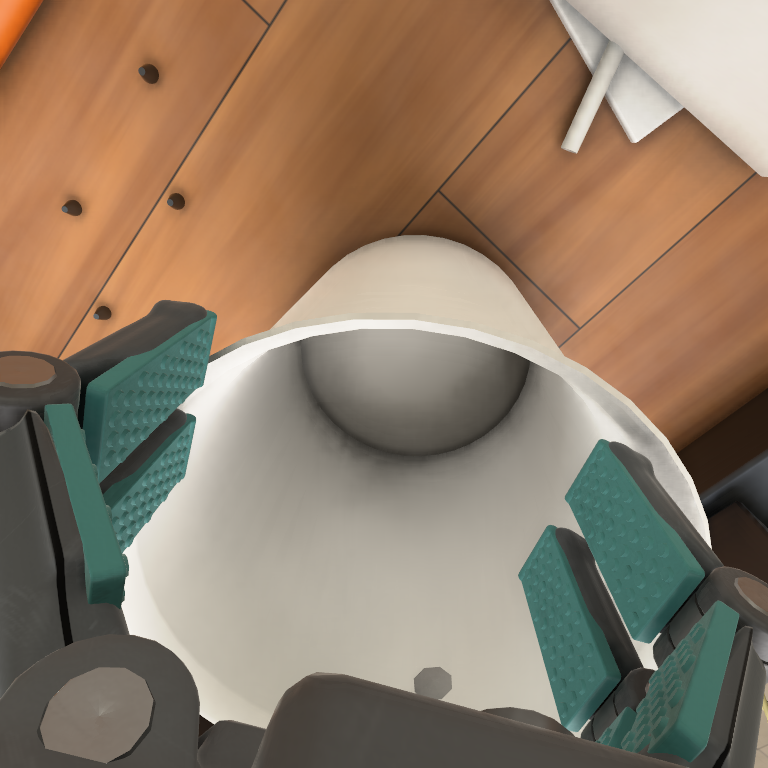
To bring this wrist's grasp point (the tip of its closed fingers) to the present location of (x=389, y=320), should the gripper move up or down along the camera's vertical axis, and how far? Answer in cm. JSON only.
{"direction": "up", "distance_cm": 3.7}

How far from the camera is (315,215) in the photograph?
1.070 ft

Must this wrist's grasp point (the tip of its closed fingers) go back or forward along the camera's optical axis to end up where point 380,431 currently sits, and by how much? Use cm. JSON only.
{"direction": "forward", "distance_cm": 24.5}

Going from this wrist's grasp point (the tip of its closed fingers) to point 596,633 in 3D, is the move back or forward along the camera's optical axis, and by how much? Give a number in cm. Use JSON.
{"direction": "back", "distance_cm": 2.1}

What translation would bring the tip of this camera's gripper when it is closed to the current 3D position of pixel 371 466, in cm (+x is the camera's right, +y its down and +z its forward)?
(-0.8, 3.7, 22.9)

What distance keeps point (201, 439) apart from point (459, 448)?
225 mm

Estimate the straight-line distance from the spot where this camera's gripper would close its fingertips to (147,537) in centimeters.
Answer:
9.4

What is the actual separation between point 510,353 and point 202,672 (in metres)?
0.253

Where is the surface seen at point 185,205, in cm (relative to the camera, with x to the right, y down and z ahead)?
(-12.8, -11.5, 33.1)

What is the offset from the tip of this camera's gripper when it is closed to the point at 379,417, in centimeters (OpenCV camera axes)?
(-0.3, 0.3, 24.0)

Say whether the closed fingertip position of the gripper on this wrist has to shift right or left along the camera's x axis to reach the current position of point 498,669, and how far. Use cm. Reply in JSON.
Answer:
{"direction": "right", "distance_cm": 4.8}

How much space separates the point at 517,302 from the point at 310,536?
0.162 m

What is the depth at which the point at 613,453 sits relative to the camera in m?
0.127

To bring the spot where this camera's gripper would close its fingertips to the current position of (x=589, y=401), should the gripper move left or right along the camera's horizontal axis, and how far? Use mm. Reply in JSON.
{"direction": "right", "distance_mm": 62}

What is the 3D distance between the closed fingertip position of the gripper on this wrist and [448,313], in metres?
0.050

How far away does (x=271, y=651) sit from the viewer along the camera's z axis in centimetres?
21.4

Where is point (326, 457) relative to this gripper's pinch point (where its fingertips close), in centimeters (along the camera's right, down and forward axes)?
(-3.8, 2.7, 20.7)

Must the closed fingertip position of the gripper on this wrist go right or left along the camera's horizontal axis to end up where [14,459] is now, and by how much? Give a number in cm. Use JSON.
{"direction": "left", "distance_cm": 4.9}

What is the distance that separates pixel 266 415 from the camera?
0.286 metres

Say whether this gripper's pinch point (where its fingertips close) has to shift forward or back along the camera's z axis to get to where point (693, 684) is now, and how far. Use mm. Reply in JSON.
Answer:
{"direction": "back", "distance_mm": 67}
